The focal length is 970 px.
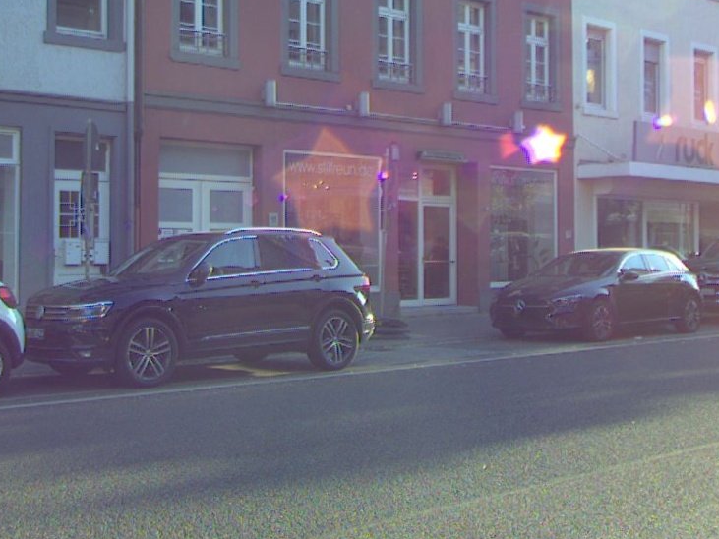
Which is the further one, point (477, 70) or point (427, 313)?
point (477, 70)

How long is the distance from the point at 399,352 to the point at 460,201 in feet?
29.2

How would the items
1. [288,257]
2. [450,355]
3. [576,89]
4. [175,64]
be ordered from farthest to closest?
[576,89] > [175,64] > [450,355] > [288,257]

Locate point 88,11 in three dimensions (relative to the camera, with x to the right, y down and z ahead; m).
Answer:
(-4.50, -4.14, 15.48)

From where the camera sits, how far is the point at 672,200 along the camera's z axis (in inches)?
1073

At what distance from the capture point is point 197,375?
1040 cm

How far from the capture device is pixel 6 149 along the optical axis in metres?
13.8

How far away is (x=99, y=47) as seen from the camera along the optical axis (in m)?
14.5

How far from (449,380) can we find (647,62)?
18.5 metres

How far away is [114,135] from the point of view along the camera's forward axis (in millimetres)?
14776

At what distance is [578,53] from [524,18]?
6.13 ft

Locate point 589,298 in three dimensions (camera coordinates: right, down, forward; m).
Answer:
(3.52, 0.41, 16.32)

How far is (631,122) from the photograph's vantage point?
75.6 ft

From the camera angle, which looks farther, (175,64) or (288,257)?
(175,64)

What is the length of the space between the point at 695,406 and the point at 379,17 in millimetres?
14118

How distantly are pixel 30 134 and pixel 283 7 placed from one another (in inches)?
221

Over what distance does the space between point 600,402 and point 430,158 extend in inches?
489

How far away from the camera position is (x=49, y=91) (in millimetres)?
13849

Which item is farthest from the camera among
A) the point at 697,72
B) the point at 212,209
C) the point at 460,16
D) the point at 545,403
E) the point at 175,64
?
the point at 697,72

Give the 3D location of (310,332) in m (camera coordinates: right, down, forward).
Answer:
(-0.60, 0.71, 11.56)

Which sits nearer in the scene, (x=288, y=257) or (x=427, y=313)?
(x=288, y=257)

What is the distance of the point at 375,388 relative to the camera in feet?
31.5

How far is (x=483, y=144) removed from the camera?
21343mm
